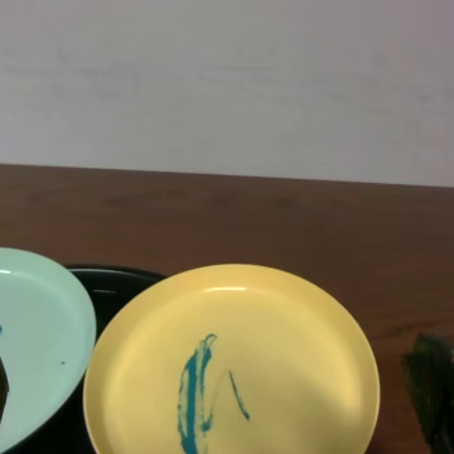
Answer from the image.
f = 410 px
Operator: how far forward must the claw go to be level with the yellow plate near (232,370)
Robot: 13.9 centimeters.
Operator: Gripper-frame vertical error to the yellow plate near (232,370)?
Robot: 13.3 centimeters down.
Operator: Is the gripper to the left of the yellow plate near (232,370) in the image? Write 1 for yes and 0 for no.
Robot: 1
